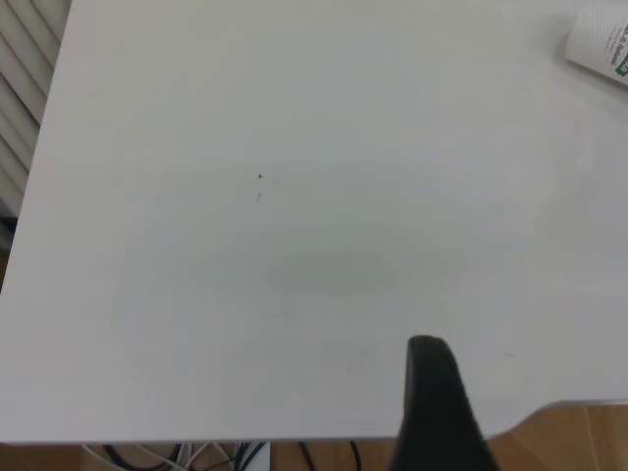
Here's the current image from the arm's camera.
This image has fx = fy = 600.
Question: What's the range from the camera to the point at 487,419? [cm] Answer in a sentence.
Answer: The point at 487,419 lies at roughly 46.1 cm from the camera.

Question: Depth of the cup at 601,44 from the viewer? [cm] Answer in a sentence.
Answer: The cup at 601,44 sits 53.7 cm from the camera.

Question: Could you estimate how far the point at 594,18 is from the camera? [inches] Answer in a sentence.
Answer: In camera coordinates, the point at 594,18 has a depth of 21.2 in.

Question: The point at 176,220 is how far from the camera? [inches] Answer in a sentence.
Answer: The estimated depth of the point at 176,220 from the camera is 21.5 in.

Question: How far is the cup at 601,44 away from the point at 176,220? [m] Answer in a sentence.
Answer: Between the cup at 601,44 and the point at 176,220, the distance is 0.410 m.

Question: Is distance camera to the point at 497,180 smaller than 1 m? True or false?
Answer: true

